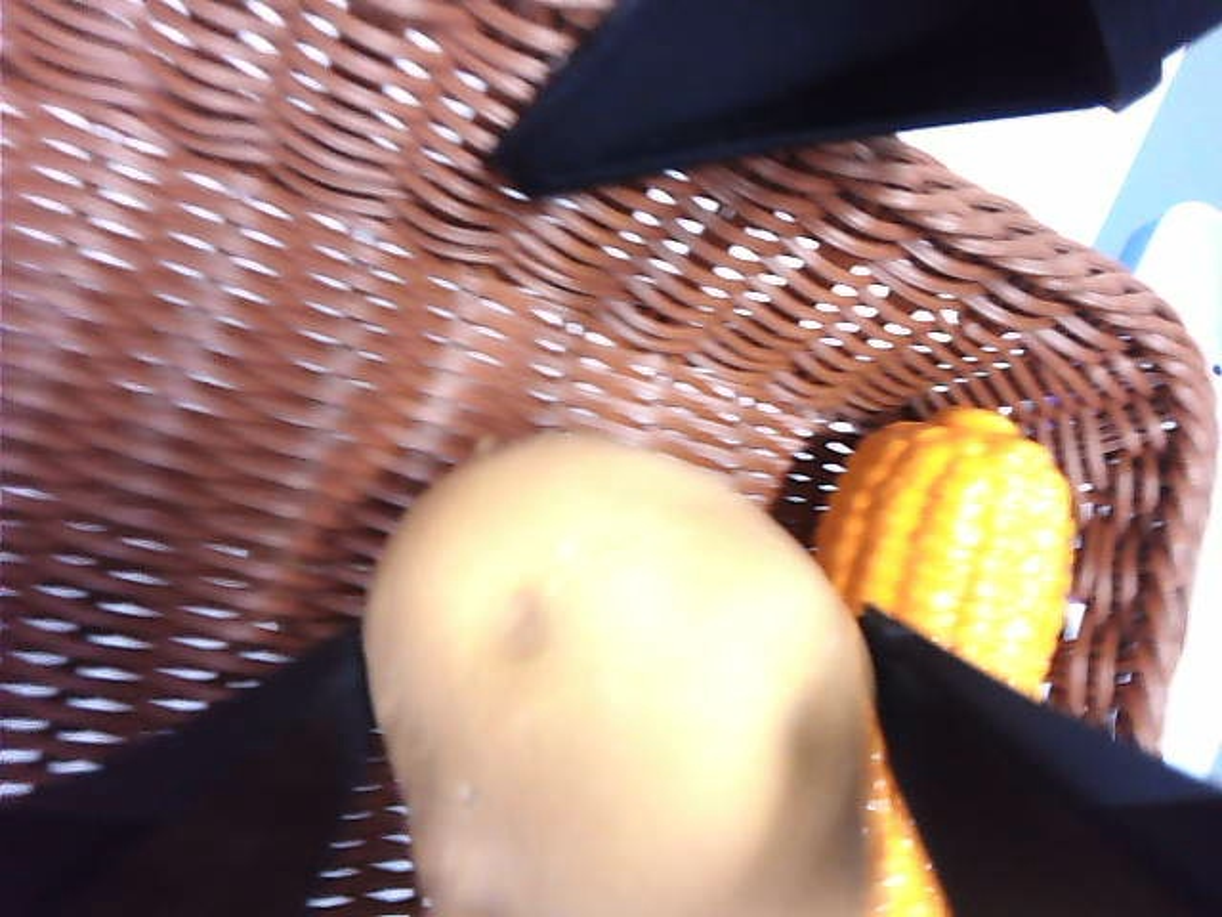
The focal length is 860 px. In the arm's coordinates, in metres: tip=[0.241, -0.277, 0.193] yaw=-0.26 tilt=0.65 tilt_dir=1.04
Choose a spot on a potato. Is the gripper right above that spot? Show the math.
Potato: pixel (621, 690)
Where the gripper would land: (625, 635)
Gap right in the picture: about -0.008 m
Gap up in the picture: about -0.008 m
Picture right, in the arm's axes = (cos(yaw), sin(yaw)) = (cos(-0.26), sin(-0.26)) = (0.966, -0.257)
Picture up, in the arm's axes = (-sin(yaw), cos(yaw)) = (0.257, 0.966)
Move = gap right * picture right + gap up * picture up = -0.008 * (0.966, -0.257) + (-0.008) * (0.257, 0.966) = (-0.010, -0.006) m
Goal = tip + move = (0.241, -0.277) + (-0.010, -0.006) = (0.231, -0.283) m
Distance to move = sqrt((-0.010)^2 + (-0.006)^2) = 0.012 m
Lined up (within 0.02 m)? 0.012 < 0.02, so yes
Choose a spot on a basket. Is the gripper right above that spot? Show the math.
Basket: pixel (231, 383)
Where the gripper would land: (625, 635)
Gap right in the picture: about -0.068 m
Gap up in the picture: about 0.049 m
Picture right, in the arm's axes = (cos(yaw), sin(yaw)) = (cos(-0.26), sin(-0.26)) = (0.966, -0.257)
Picture up, in the arm's axes = (-sin(yaw), cos(yaw)) = (0.257, 0.966)
Move = gap right * picture right + gap up * picture up = -0.068 * (0.966, -0.257) + 0.049 * (0.257, 0.966) = (-0.053, 0.065) m
Goal = tip + move = (0.241, -0.277) + (-0.053, 0.065) = (0.188, -0.212) m
Distance to move = sqrt((-0.053)^2 + 0.065^2) = 0.084 m
Lined up (within 0.02 m)? 0.084 >= 0.02, so no
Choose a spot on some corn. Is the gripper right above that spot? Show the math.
Corn: pixel (965, 537)
Where the gripper would land: (625, 635)
Gap right in the picture: about 0.082 m
Gap up in the picture: about 0.024 m
Picture right, in the arm's axes = (cos(yaw), sin(yaw)) = (cos(-0.26), sin(-0.26)) = (0.966, -0.257)
Picture up, in the arm's axes = (-sin(yaw), cos(yaw)) = (0.257, 0.966)
Move = gap right * picture right + gap up * picture up = 0.082 * (0.966, -0.257) + 0.024 * (0.257, 0.966) = (0.085, 0.002) m
Goal = tip + move = (0.241, -0.277) + (0.085, 0.002) = (0.326, -0.275) m
Distance to move = sqrt(0.085^2 + 0.002^2) = 0.085 m
Lined up (within 0.02 m)? 0.085 >= 0.02, so no
